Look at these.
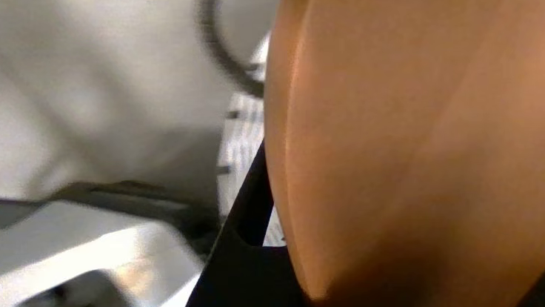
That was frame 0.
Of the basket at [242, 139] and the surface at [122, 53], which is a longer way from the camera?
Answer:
the surface at [122, 53]
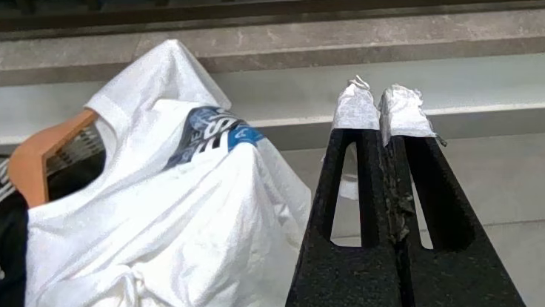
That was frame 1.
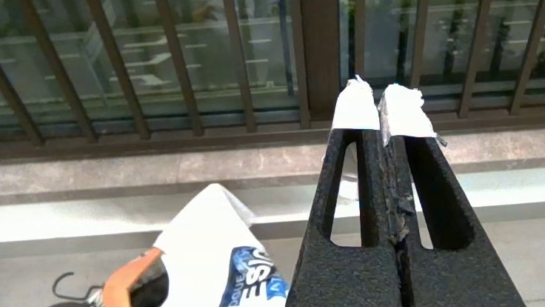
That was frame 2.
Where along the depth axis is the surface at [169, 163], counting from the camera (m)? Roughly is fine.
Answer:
1.18 m
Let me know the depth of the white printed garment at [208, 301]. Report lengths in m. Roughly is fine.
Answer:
0.86 m
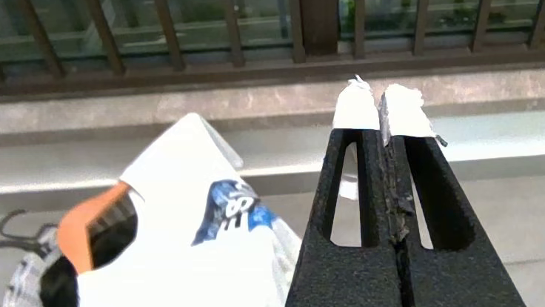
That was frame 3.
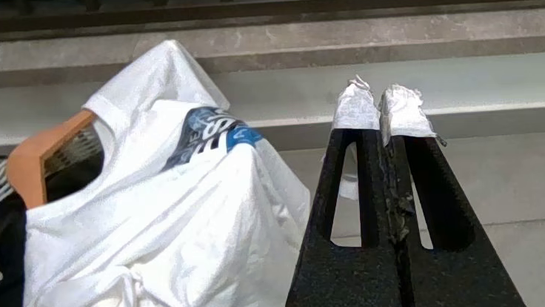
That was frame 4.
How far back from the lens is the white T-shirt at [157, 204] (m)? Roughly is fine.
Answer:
0.55 m
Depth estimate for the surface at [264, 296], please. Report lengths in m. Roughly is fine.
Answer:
0.56 m
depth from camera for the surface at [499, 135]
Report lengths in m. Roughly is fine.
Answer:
1.00 m
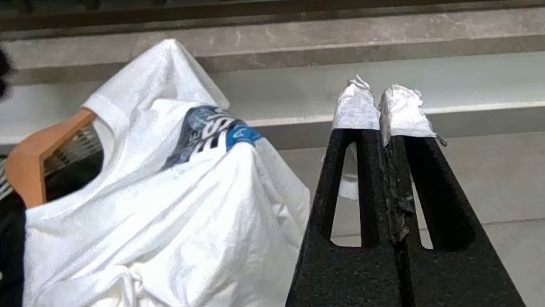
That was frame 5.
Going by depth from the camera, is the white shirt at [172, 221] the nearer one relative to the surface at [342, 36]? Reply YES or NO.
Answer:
YES
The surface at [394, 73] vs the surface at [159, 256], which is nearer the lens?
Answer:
the surface at [159, 256]
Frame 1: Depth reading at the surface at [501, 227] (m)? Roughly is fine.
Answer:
0.85 m
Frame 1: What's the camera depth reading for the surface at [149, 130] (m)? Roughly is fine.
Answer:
0.66 m
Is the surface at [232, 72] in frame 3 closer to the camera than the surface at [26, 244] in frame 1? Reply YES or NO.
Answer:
NO
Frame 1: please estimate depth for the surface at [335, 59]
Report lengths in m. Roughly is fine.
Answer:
0.87 m
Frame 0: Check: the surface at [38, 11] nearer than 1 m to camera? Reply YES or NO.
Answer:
YES
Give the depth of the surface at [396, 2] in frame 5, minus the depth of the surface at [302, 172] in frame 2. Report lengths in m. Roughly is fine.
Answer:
-0.25 m
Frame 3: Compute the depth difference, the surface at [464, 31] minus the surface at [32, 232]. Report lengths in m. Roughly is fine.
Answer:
-0.24 m
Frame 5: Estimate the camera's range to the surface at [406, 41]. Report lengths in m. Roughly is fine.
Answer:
0.84 m
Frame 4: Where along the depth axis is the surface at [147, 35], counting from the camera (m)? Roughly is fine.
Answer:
0.94 m
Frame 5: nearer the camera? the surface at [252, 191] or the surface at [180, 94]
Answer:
the surface at [252, 191]
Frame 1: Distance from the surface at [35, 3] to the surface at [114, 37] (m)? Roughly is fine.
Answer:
0.16 m
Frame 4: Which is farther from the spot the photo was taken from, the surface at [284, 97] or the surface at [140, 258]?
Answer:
the surface at [284, 97]
